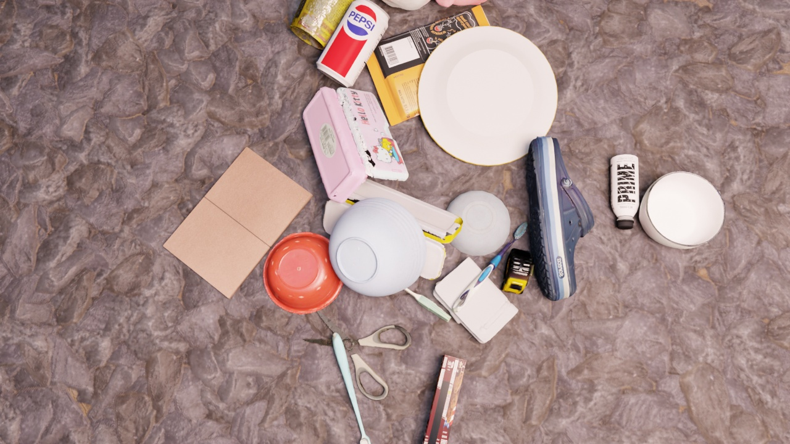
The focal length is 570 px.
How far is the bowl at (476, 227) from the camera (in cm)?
88.2
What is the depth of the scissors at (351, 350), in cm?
85.6
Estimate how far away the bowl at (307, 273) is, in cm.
87.2
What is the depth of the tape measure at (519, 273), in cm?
85.1
